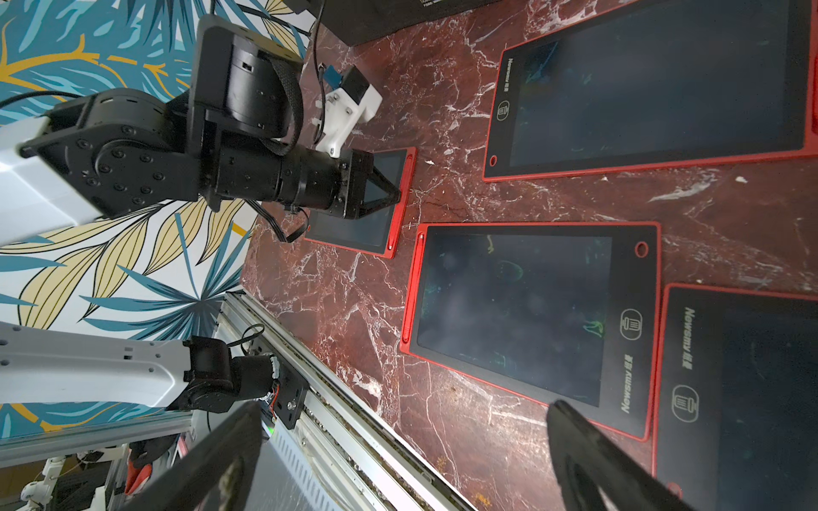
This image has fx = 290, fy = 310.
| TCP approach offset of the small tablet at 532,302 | 14.7 centimeters |
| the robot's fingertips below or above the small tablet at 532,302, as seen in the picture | below |
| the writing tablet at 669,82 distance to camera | 22.1 centimeters |
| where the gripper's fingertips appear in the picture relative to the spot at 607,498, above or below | above |
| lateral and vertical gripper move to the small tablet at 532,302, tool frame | right by 11.4 centimeters / down by 6.3 centimeters |
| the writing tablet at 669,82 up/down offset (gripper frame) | up by 9.8 centimeters |
